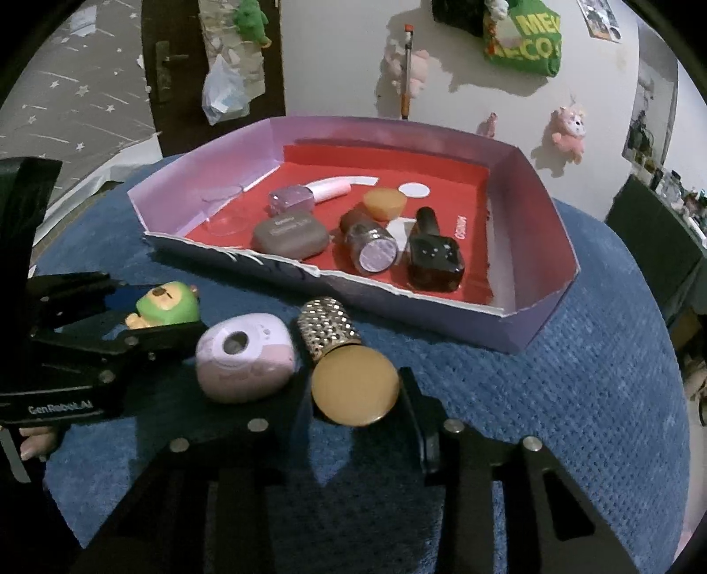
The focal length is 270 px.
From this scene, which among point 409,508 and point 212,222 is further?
point 212,222

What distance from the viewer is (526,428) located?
0.352 feet

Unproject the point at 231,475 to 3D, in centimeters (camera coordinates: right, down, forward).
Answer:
(-3.0, 4.2, 5.3)

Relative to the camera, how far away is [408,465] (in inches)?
4.03

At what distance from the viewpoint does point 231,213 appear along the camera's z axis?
0.206 metres

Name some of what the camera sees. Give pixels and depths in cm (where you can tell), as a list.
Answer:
- tan round cap (349, 380): 10.8 cm
- lilac rounded case (245, 360): 11.2 cm
- blue cloth (575, 420)

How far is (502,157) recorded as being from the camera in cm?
22.8

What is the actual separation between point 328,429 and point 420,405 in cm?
4.8

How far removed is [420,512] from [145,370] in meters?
0.171

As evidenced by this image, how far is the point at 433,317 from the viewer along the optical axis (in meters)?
0.129

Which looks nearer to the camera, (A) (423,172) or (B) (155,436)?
(B) (155,436)

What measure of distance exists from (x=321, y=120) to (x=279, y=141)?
0.072 meters

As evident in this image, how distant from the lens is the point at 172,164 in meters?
0.194

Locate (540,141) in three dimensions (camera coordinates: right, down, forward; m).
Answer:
(0.843, -0.746, 0.835)

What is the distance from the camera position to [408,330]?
5.89 inches

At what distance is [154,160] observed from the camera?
598mm

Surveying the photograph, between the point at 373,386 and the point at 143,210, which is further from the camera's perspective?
the point at 143,210

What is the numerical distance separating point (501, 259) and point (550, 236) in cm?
6.9
